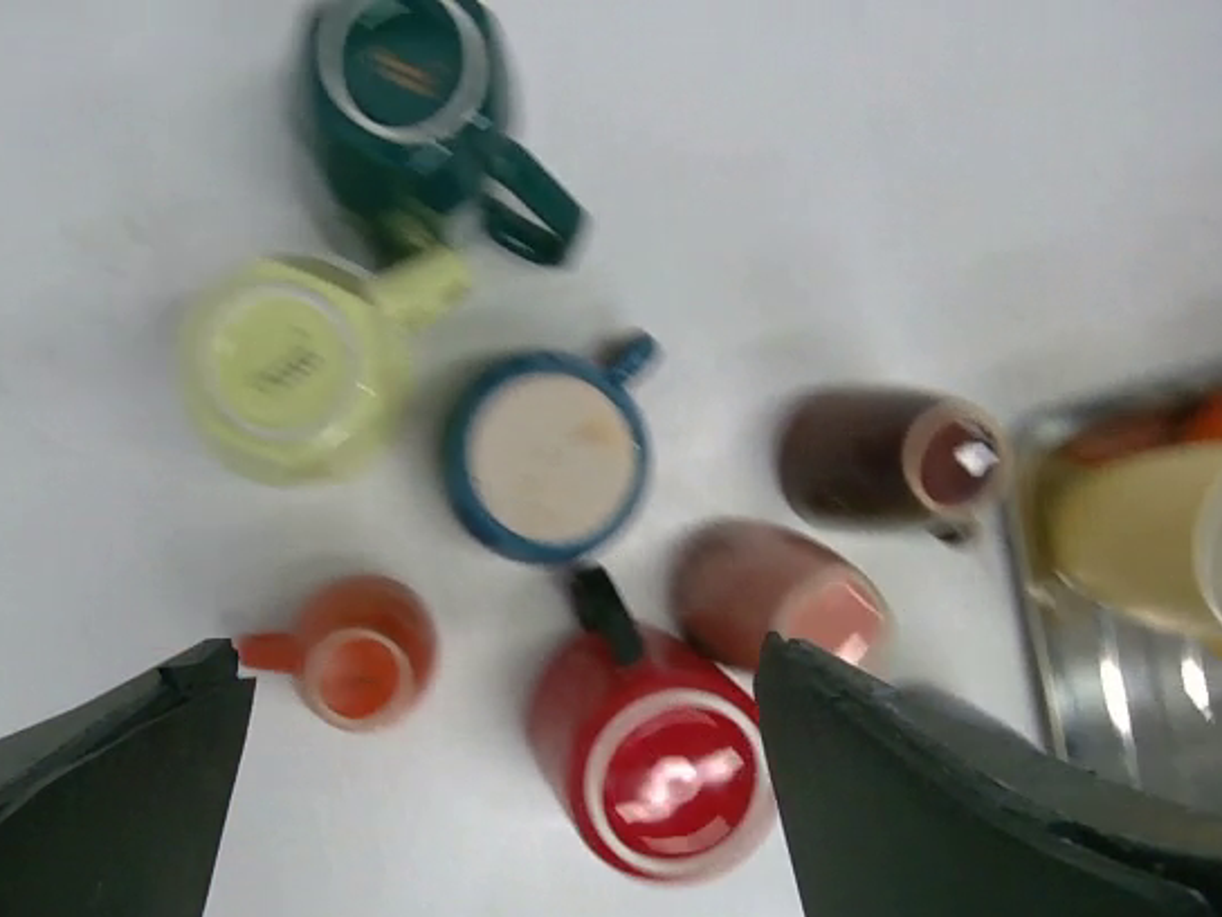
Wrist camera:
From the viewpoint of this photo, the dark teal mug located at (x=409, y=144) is 27 centimeters away.
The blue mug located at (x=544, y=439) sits 33 centimeters from the camera.
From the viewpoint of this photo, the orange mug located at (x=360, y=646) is 33 centimeters away.
